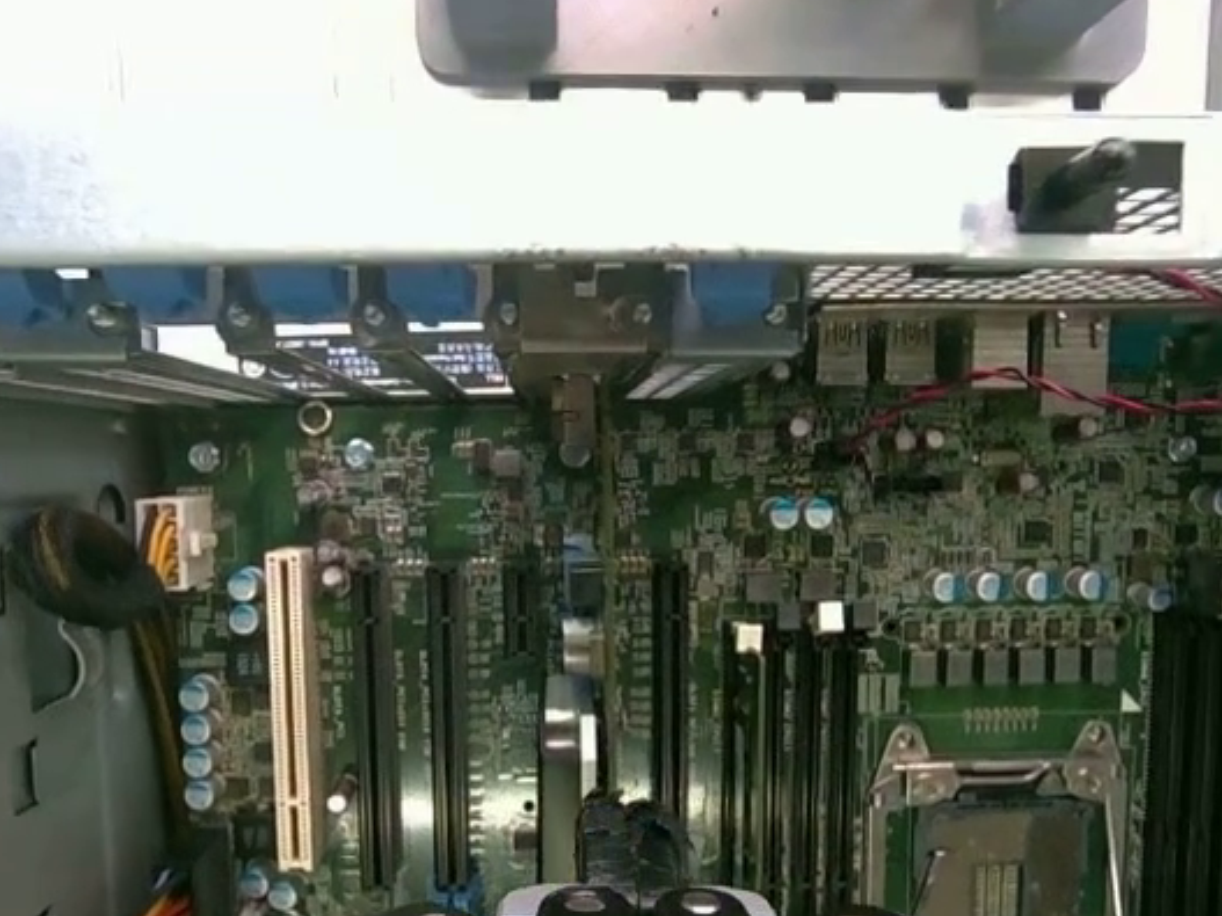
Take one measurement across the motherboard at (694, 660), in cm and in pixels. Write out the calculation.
Physical size ≈ 27.5 cm
Edge pixels: (181, 642), (1154, 678)
Apparent size = √((1154 - 181)² + (678 - 642)²) = 974 px
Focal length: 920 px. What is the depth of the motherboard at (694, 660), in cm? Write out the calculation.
Depth = focal length · physical size / apparent size = 920 · 27.5 / 974 = 26.0 cm
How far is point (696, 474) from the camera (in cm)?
25.0
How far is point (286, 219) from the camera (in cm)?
9.7
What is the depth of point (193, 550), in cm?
22.7
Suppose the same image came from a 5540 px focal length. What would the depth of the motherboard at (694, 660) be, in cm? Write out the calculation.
Depth = focal length · physical size / apparent size = 5540 · 27.5 / 974 = 156.4 cm
